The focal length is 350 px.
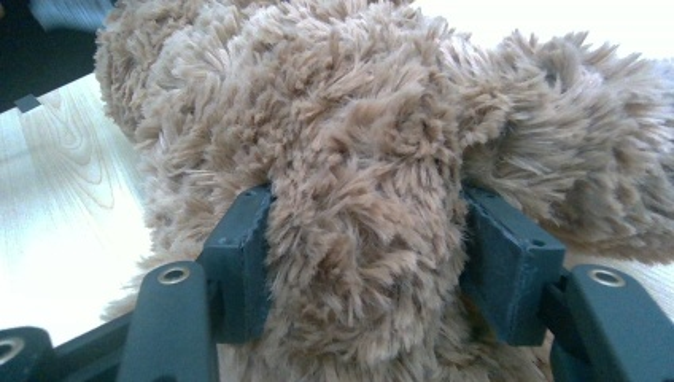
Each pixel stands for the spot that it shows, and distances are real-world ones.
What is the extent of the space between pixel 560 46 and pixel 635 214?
0.047 meters

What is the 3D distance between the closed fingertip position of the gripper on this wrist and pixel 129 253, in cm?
16.9

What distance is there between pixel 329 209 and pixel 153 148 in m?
0.081

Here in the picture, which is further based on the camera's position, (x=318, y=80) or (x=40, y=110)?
(x=40, y=110)

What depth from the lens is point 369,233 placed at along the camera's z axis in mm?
78

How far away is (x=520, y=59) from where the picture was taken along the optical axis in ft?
0.297

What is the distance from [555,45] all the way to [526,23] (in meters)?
0.288

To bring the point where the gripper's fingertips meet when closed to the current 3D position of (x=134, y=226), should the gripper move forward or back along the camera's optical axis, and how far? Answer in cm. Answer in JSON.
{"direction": "forward", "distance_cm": 11.3}

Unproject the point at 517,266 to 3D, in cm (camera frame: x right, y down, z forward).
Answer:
(3.6, 1.5, 6.9)

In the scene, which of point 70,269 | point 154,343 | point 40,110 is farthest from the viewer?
point 40,110

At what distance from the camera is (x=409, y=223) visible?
7.7cm

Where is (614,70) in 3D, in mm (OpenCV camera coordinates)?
(73, -32, 90)

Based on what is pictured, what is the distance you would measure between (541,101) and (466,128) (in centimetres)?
2.1

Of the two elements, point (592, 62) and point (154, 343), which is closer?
point (154, 343)

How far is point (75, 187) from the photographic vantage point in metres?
0.270

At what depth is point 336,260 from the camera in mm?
77

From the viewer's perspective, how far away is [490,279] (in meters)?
0.077

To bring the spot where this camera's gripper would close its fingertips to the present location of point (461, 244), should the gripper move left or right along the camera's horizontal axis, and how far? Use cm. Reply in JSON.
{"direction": "right", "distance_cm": 2.2}

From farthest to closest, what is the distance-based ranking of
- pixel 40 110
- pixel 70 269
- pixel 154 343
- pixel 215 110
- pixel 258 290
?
pixel 40 110 → pixel 70 269 → pixel 215 110 → pixel 258 290 → pixel 154 343

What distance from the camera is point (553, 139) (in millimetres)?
86

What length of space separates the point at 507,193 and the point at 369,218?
0.136 feet

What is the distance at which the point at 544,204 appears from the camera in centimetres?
9.1

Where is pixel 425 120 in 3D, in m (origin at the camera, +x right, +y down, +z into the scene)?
(0.021, -0.017, 0.082)

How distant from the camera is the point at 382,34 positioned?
0.292ft

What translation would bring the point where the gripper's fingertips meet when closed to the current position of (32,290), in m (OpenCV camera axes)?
(-0.188, 0.052, 0.090)

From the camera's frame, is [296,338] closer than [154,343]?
No

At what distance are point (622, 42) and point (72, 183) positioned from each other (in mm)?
451
